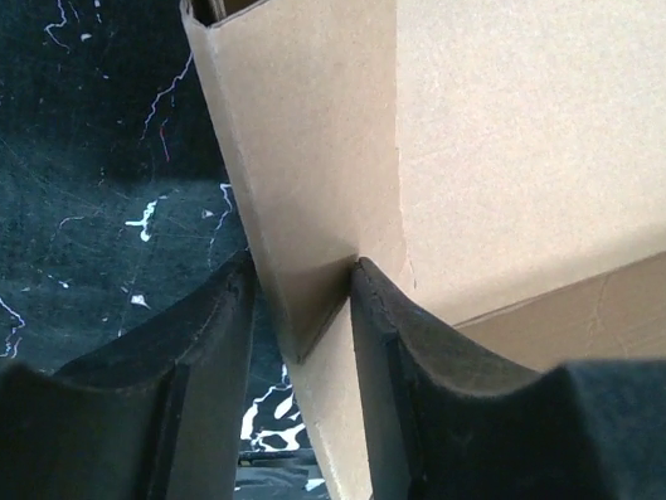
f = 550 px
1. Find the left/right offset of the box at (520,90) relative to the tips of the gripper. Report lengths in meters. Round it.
0.07 meters to the right
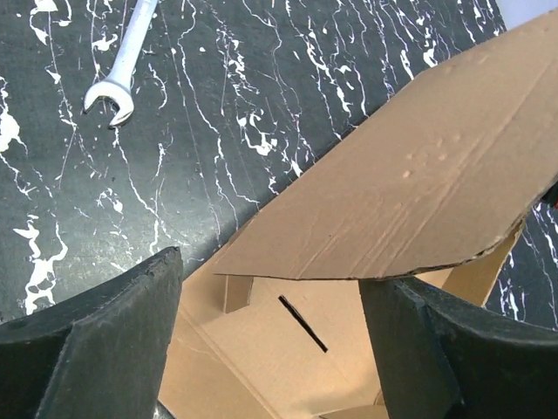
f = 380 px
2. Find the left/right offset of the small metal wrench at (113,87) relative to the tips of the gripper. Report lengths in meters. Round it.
0.12 meters to the left
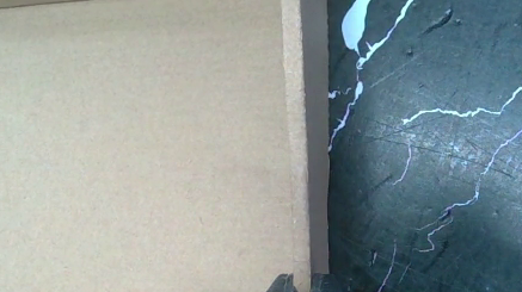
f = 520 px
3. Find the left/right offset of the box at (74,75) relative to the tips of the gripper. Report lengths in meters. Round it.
0.09 meters to the left
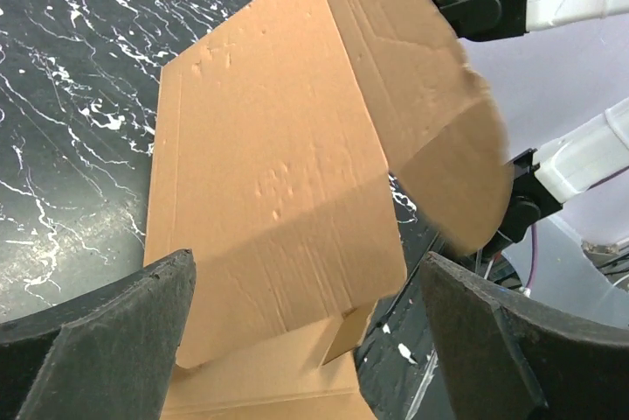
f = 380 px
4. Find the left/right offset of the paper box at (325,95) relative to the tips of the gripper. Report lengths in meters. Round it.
0.01 meters to the right
